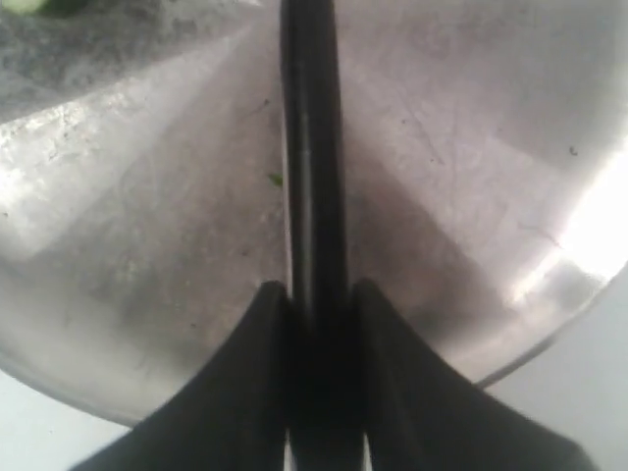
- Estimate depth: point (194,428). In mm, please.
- ~68 millimetres
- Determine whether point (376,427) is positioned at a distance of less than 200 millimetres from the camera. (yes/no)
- yes
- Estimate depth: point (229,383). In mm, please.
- ~82 millimetres
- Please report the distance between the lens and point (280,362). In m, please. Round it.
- ~0.10 metres
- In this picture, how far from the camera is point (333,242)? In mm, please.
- ~109 millimetres
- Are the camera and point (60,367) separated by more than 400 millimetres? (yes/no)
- no
